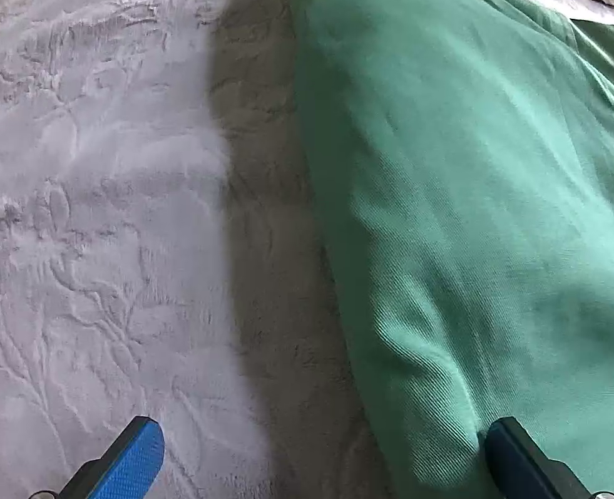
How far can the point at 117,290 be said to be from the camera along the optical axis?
0.15 metres

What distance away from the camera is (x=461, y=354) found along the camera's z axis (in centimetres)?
10.9

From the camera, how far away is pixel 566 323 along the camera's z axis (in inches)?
4.68

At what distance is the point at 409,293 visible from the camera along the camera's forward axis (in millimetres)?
113

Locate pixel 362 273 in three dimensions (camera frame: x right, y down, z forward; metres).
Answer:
(0.017, 0.007, 0.118)

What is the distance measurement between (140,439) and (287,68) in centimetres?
18.8

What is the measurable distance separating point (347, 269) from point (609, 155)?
0.17m

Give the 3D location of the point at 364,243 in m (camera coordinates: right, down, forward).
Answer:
(0.018, -0.002, 0.120)

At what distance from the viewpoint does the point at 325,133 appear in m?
0.14

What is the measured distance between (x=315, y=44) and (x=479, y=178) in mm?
94

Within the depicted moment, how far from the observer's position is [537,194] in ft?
0.44

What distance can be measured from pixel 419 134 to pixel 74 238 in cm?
15.5

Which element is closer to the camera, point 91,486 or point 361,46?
point 91,486

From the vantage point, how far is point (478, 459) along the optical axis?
0.297ft

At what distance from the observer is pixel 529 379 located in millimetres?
111

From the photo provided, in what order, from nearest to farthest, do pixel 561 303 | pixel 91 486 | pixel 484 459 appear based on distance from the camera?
pixel 91 486
pixel 484 459
pixel 561 303

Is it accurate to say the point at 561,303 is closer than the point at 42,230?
Yes

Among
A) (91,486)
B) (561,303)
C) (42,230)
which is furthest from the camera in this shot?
(42,230)

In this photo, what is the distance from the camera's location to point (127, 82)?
7.43 inches

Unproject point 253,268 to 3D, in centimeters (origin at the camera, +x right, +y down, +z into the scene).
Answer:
(-2.2, 0.7, 15.3)

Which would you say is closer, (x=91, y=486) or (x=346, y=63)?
(x=91, y=486)

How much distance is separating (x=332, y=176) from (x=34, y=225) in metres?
0.15

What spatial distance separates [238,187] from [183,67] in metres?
0.09
